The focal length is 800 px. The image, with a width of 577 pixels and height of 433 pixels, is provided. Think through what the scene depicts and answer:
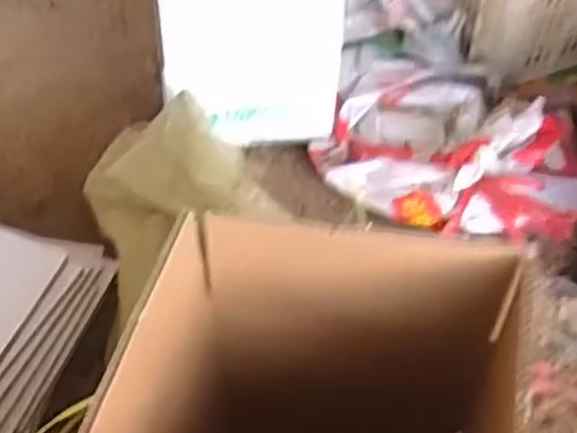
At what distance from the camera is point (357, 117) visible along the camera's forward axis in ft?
4.059

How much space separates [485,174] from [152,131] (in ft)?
1.484

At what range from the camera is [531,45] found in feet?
4.147

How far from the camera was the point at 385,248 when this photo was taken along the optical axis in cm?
61.7

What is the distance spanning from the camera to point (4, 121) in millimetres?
1200

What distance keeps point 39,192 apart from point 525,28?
2.493 ft

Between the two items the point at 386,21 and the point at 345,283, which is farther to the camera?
the point at 386,21

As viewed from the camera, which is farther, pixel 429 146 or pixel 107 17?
pixel 107 17

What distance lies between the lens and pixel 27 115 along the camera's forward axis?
1.207 meters

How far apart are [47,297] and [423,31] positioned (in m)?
0.760

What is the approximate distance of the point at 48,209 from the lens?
3.658ft

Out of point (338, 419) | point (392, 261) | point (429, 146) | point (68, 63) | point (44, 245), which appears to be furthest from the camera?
point (68, 63)

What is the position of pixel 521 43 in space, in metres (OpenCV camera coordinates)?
(0.357, -0.266, 1.236)

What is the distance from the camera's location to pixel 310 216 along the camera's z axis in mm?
1151

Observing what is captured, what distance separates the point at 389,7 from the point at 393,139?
9.23 inches

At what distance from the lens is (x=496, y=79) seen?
4.031 ft

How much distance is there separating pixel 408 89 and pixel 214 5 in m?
0.382

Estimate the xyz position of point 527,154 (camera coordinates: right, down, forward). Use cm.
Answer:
(31.8, -8.3, 108.6)

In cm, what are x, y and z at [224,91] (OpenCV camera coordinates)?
(-8.7, -17.1, 107.7)

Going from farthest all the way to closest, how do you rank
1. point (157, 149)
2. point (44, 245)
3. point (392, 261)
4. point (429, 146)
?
1. point (429, 146)
2. point (157, 149)
3. point (44, 245)
4. point (392, 261)

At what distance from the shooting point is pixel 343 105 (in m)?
1.246

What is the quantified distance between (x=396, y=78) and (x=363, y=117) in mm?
99

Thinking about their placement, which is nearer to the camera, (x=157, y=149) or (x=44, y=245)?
(x=44, y=245)
